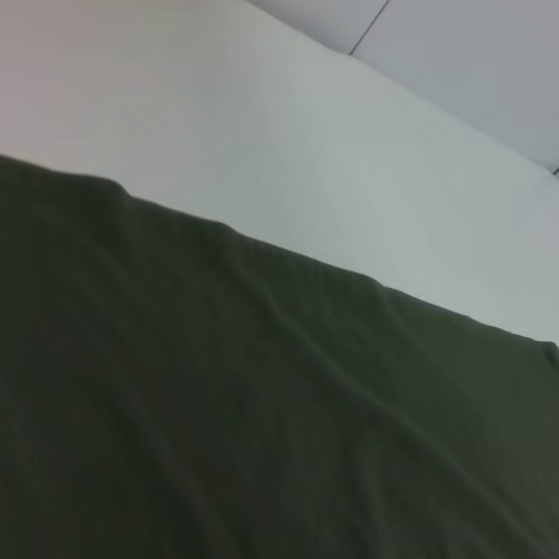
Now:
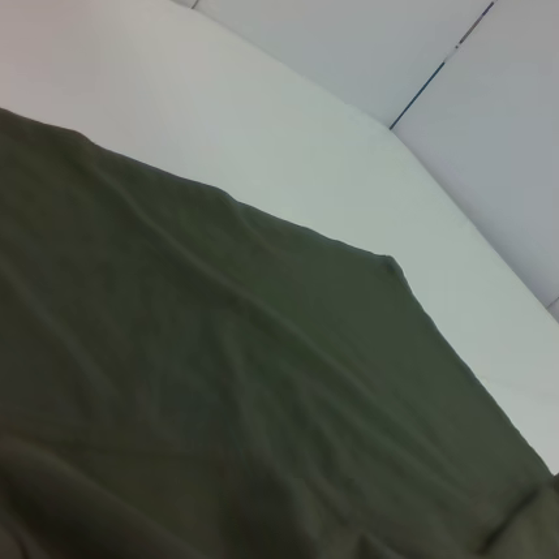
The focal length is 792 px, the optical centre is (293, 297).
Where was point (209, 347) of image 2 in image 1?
[346, 483]
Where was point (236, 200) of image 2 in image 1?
[382, 284]
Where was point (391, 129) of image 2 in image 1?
[555, 175]
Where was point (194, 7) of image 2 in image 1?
[352, 53]
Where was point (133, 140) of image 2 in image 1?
[279, 221]
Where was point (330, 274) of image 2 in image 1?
[483, 371]
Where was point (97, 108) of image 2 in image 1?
[244, 187]
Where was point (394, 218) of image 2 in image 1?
[556, 287]
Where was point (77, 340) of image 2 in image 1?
[204, 489]
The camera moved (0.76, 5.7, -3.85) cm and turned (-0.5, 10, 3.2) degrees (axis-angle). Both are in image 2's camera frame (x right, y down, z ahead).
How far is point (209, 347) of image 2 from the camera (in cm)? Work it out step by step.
Same point in image 1: (346, 483)
Lens distortion: small
Corrected for the turn = (346, 483) rotated by (0.5, -10, -3.2) degrees = (218, 477)
Parallax in y = 477 - 347 = 130 px
Pixels from centre = 477 - 297 = 180 px
Depth = (focal length × move down - pixels from centre × move ahead) / parallax = (792 × 5.7 - 180 × (-3.85)) / 130 = (4514.4 - (-693)) / 130 = 5207.4 / 130 = 40.1 cm
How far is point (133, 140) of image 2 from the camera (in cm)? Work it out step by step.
Same point in image 1: (279, 221)
Lens distortion: small
Corrected for the turn = (279, 221) rotated by (0.5, -10, -3.2) degrees = (134, 217)
Parallax in y = 217 - 140 = 77 px
Pixels from centre = 217 - 297 = -80 px
Depth = (focal length × move down - pixels from centre × move ahead) / parallax = (792 × 5.7 - (-80) × (-3.85)) / 77 = (4514.4 - 308) / 77 = 4206.4 / 77 = 54.6 cm
